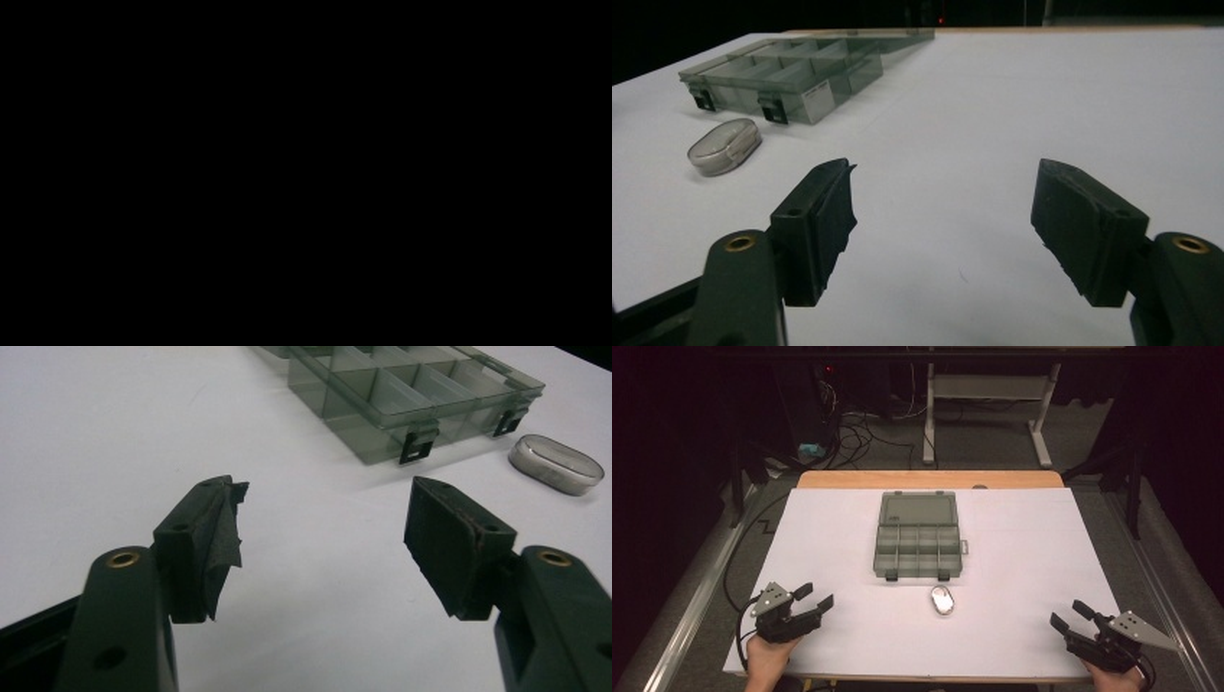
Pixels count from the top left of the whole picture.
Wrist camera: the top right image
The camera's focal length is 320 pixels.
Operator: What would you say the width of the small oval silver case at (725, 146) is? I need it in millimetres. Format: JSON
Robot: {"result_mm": 58}
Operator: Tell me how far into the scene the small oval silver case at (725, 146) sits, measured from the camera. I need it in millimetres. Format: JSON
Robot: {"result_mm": 247}
